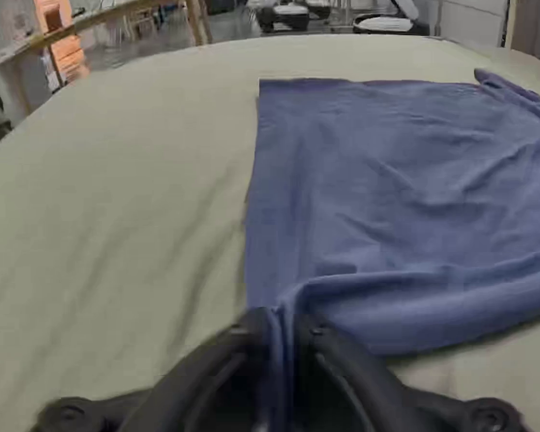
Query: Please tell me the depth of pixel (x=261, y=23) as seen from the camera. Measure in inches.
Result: about 118.0 inches
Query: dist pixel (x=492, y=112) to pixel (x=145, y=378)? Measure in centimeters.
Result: about 54.0 centimeters
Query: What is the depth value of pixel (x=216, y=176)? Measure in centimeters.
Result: about 29.2 centimeters
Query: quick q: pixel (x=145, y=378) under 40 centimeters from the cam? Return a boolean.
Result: true
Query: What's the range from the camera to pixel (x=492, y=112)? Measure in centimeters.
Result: about 32.3 centimeters
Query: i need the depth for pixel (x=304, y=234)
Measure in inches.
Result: about 8.2 inches
